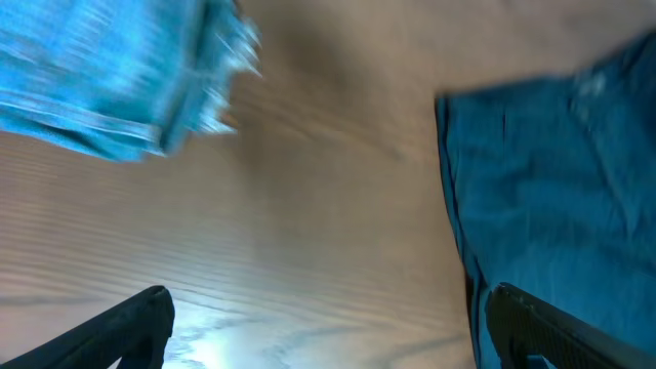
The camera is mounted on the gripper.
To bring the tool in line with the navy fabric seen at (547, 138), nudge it right.
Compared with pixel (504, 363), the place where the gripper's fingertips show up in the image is higher.
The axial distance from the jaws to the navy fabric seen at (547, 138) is 31.4 centimeters.
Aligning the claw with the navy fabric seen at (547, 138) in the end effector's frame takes 26.3 centimeters to the right and 5.4 centimeters down.
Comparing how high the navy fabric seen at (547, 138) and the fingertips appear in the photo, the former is higher.
